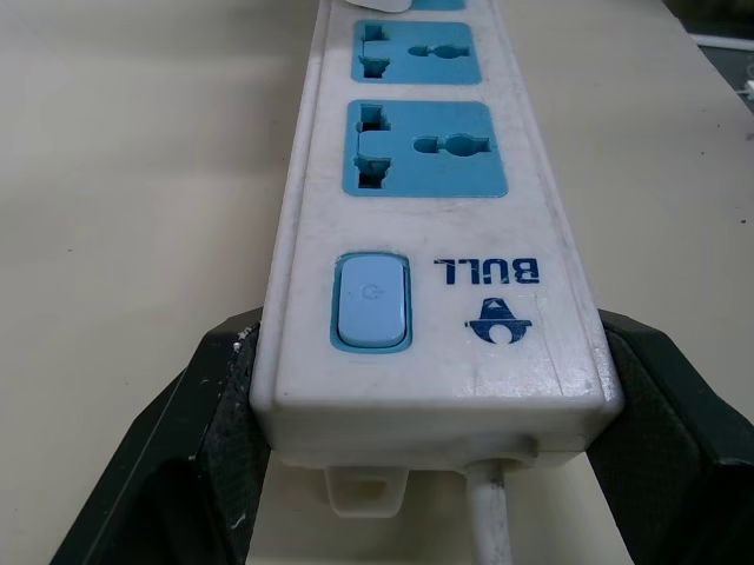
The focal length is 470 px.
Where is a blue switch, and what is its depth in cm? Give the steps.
Location: (372, 304)
Edge pixels: (337, 301), (405, 301)
Span in the image = 405 − 337 = 68 px
Real span ≈ 1.1 cm
Distance = focal length × real span / span in the image = 470 × 1.1 / 68 = 7.6 cm
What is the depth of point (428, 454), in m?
0.077
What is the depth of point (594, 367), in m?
0.070
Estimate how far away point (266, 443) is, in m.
0.077
